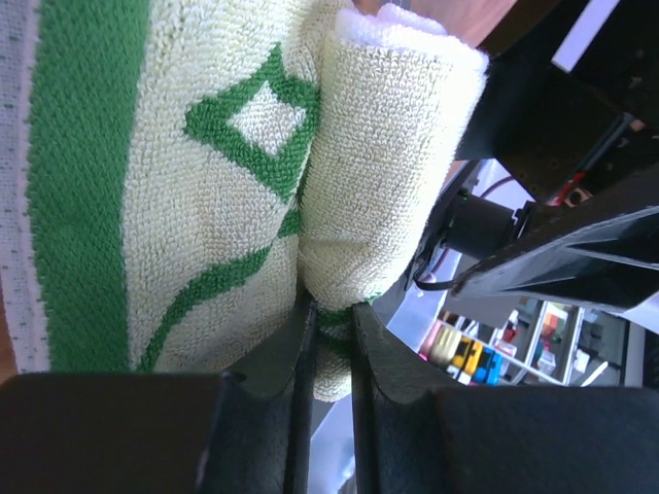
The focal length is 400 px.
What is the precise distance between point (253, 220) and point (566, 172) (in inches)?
5.70

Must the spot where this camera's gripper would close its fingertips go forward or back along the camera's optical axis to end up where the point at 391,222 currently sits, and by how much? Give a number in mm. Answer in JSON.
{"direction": "back", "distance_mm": 33}

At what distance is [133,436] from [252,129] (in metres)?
0.07

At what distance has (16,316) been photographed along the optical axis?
62 millimetres

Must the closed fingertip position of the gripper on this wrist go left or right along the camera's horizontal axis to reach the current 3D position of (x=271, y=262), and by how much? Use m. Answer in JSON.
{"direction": "left", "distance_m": 0.018}

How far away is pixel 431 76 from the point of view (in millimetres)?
96

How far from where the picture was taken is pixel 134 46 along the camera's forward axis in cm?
6.0

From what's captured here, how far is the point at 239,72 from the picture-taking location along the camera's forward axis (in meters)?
0.08

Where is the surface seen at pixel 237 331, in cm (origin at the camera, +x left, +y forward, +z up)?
(2.8, 11.5, -2.3)

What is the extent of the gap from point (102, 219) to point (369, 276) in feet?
0.26

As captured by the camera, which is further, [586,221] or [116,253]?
[586,221]

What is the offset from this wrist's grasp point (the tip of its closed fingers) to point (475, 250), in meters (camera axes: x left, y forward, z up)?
(-0.143, 0.261, 0.020)

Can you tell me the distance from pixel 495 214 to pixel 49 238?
15.55 inches

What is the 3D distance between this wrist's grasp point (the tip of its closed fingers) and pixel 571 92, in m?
0.14

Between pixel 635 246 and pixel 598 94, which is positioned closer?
pixel 635 246

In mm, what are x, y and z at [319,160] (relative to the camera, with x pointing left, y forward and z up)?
(5, 111, 25)

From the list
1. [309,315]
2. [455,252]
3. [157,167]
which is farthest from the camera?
[455,252]

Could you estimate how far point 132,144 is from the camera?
6.7 cm

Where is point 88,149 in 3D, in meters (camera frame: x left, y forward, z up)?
(0.038, 0.061, 0.015)

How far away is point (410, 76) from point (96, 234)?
0.246 ft

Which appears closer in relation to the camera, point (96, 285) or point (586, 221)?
point (96, 285)

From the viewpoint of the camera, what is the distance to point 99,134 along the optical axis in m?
0.06

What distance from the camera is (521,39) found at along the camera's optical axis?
0.510ft

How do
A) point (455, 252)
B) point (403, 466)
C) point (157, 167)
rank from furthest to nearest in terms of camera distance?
point (455, 252) > point (157, 167) > point (403, 466)

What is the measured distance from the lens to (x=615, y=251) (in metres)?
0.13

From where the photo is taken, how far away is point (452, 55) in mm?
96

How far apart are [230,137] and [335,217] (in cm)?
4.0
